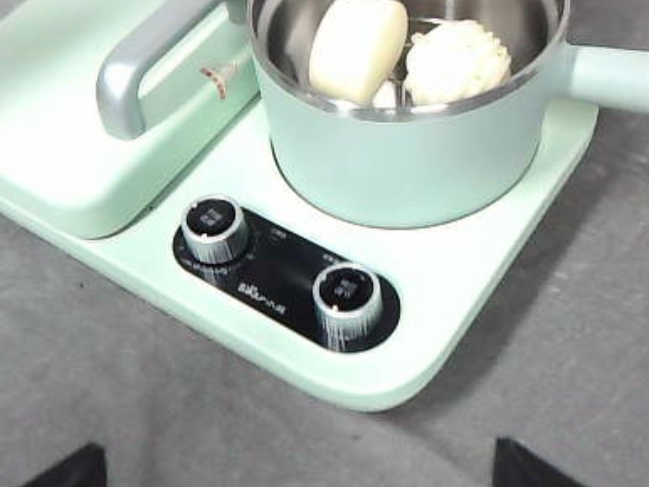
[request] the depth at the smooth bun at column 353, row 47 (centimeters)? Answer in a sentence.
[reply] The smooth bun at column 353, row 47 is at a depth of 39.5 cm.
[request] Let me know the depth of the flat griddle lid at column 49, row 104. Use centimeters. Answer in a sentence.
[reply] Looking through the camera, the flat griddle lid at column 49, row 104 is about 43.5 cm away.
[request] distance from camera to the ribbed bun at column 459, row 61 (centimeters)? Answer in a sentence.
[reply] The ribbed bun at column 459, row 61 has a depth from the camera of 37.8 cm.
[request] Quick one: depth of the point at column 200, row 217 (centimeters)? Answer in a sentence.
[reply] The distance from the camera to the point at column 200, row 217 comes out to 39.4 cm.
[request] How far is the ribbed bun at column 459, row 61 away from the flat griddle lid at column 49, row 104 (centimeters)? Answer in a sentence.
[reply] The distance from the ribbed bun at column 459, row 61 to the flat griddle lid at column 49, row 104 is 23.1 cm.
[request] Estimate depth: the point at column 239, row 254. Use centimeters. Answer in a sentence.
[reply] In camera coordinates, the point at column 239, row 254 has a depth of 40.0 cm.
